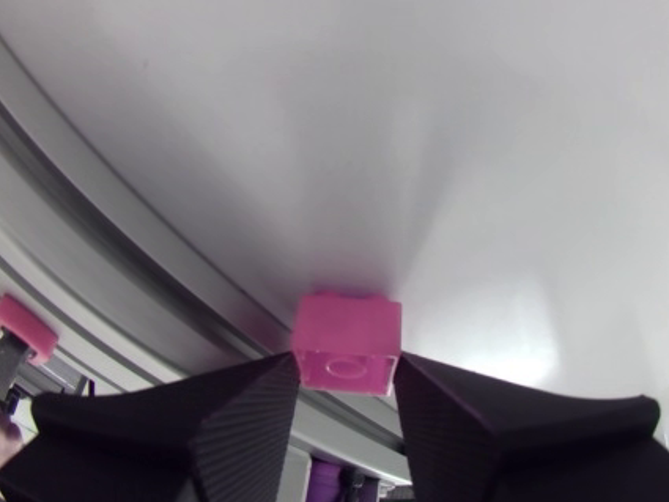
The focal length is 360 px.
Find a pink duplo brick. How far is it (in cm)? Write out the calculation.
Pixel: (347, 337)
Opposite edges: (292, 339), (400, 347)
Apparent span = √((400 − 292)² + (347 − 339)²) = 108 px
True span ≈ 2.9 cm
Distance from the camera = focal length × true span ÷ apparent span = 360 × 2.9 ÷ 108 = 9.7 cm
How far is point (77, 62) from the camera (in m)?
0.061
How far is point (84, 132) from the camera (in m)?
0.078
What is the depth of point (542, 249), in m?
0.092
